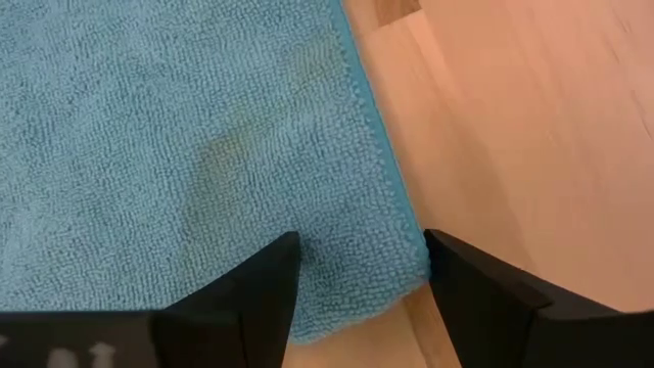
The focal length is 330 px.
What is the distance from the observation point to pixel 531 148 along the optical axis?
11.1cm

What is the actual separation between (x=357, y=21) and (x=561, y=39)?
7.0 cm

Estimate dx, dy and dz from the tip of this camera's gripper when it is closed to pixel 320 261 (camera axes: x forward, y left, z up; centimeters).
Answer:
(0.2, 1.3, -0.6)

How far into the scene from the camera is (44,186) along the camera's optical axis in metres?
0.136

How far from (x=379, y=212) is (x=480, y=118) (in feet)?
0.160

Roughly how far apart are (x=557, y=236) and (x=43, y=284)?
0.193 m

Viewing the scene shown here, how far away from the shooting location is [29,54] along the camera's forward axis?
14.3cm

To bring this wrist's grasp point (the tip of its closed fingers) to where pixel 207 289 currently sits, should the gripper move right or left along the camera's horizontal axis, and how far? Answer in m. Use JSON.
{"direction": "left", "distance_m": 0.035}

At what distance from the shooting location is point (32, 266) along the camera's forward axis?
0.133 m

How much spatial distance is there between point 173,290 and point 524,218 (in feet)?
0.418

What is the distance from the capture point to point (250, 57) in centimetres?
12.4

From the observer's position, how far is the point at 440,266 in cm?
9.3

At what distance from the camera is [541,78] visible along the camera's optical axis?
0.111m

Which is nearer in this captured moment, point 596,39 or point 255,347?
point 255,347

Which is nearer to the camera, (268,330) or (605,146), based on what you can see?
(268,330)

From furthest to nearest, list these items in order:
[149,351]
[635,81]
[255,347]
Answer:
1. [635,81]
2. [255,347]
3. [149,351]

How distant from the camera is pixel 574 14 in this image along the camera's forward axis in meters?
0.110

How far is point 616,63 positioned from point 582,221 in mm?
52

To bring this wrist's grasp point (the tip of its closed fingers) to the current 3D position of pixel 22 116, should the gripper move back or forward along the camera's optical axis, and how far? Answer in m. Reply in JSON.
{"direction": "forward", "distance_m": 0.031}

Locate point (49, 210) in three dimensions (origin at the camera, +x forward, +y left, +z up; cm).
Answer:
(13.5, 11.6, -0.9)

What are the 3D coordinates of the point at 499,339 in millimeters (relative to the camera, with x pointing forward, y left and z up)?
(67, -35, -31)

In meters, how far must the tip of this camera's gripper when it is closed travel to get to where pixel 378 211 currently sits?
0.013

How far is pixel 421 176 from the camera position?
11.7 centimetres

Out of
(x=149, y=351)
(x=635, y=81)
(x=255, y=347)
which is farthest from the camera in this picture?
(x=635, y=81)

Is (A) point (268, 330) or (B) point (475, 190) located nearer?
(A) point (268, 330)

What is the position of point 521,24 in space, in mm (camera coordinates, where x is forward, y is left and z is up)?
(113, -66, 56)
